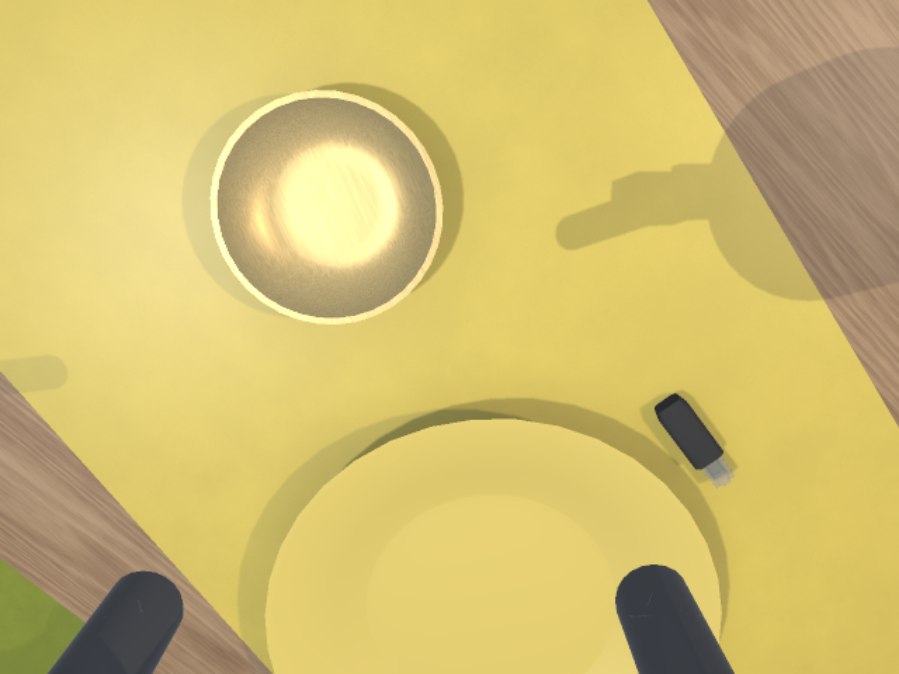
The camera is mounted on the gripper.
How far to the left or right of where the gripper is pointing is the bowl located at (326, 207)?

Left by 4.9 cm.

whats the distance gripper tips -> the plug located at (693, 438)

Roughly 28.1 cm.

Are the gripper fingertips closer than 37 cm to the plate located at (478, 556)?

Yes.

